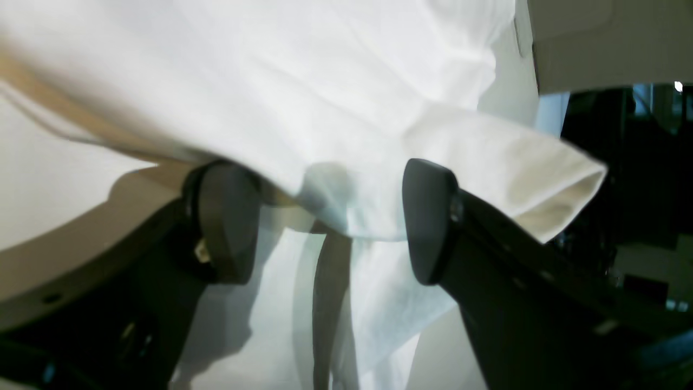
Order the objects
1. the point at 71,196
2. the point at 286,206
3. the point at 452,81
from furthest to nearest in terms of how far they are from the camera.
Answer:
1. the point at 452,81
2. the point at 286,206
3. the point at 71,196

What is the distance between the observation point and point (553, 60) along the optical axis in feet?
1.470

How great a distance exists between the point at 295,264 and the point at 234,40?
0.114m

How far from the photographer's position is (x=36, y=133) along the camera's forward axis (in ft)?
0.288

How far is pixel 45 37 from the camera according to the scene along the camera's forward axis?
8.4 centimetres

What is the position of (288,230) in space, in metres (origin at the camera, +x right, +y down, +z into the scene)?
(-0.032, 0.019, 0.160)

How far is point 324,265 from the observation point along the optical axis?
0.180 metres

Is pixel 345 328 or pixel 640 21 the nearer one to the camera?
pixel 345 328

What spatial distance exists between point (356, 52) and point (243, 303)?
0.150m

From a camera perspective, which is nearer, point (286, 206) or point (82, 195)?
point (82, 195)

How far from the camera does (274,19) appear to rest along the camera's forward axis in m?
0.140

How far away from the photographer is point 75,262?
0.319ft

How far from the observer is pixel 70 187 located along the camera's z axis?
95mm

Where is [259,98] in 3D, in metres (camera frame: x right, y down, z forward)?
(-0.040, -0.044, 0.136)

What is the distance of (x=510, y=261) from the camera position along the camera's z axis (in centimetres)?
6.2

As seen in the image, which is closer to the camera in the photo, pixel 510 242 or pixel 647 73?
pixel 510 242

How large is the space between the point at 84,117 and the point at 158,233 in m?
0.059

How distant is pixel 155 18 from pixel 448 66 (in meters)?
0.212

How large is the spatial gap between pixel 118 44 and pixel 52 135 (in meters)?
0.036

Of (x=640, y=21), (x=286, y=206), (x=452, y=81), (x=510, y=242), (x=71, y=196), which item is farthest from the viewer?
(x=640, y=21)

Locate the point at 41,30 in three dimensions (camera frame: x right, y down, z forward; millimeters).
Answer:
(-88, -47, 83)

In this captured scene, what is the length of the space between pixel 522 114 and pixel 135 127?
0.475 metres

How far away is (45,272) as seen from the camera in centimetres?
9.2
